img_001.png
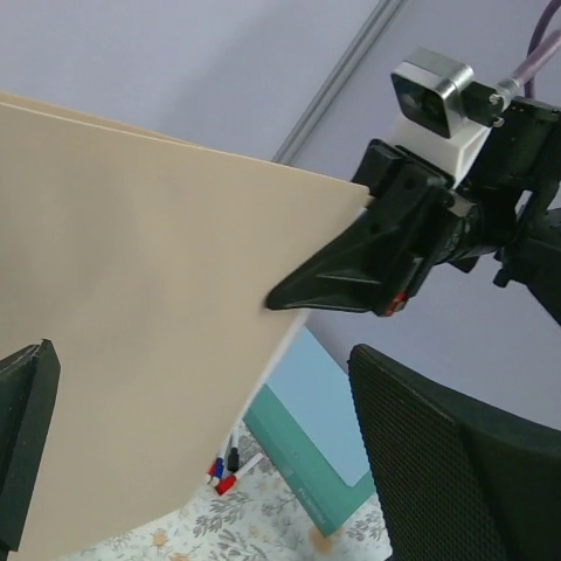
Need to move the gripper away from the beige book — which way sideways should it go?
Right
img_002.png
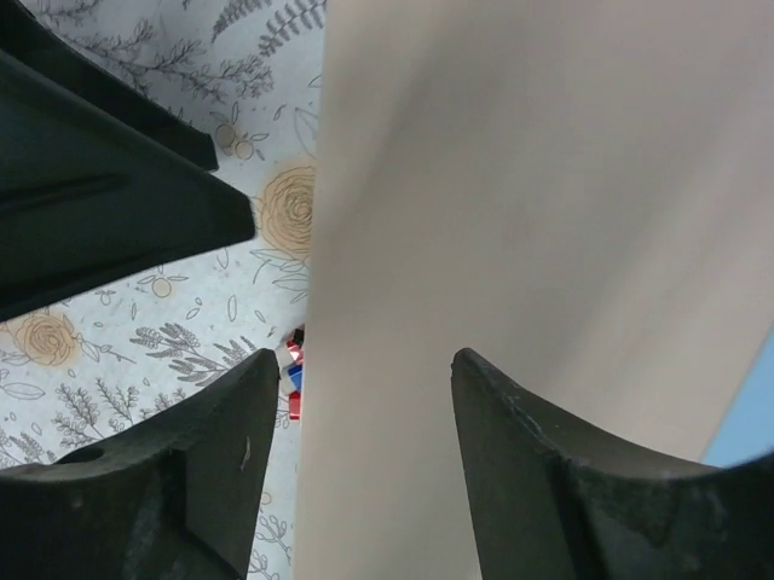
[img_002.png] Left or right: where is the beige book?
Right
